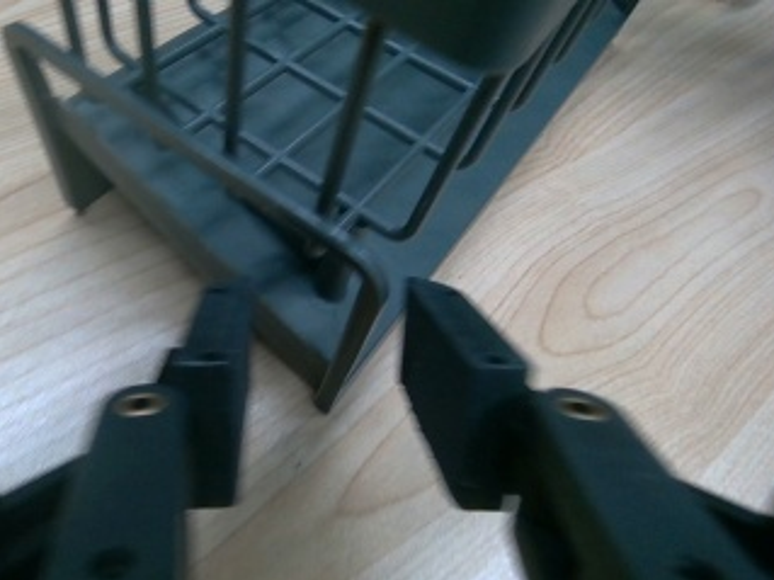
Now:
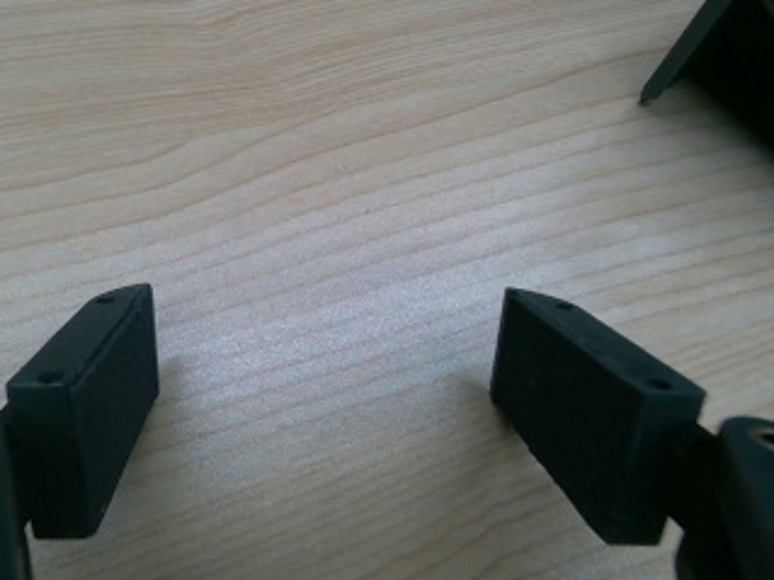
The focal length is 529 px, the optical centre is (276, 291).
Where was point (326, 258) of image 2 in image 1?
out of view
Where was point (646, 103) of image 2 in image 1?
[83, 211]
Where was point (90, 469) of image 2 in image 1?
on the gripper
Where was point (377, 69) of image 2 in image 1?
out of view
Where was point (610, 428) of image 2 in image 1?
on the gripper
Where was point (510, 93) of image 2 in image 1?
out of view
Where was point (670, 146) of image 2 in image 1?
[96, 256]
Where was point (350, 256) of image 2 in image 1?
out of view
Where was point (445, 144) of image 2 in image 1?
out of view
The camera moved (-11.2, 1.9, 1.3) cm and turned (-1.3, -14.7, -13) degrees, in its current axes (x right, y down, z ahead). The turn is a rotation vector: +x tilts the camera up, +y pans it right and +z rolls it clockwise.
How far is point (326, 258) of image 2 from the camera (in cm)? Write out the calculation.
Match in image 1: out of view, so can't triangulate
Depth by eye: about 12.2 cm
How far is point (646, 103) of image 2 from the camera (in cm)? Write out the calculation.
Match in image 1: (83, 211)
Lens distortion: small
With the camera's turn undone = (83, 211) rotated by (1.3, 14.7, 13) degrees = (248, 179)
Disparity in x = 248 - 646 = -398 px
Pixels from centre = 248 - 276 = -28 px
Depth = (focal length * move right - pixels from centre * move ahead) / disparity = (529 * (-11.2) - (-28) * 1.3) / (-398) = (-5924.8 - (-36.4)) / (-398) = -5888.4 / (-398) = 14.8 cm
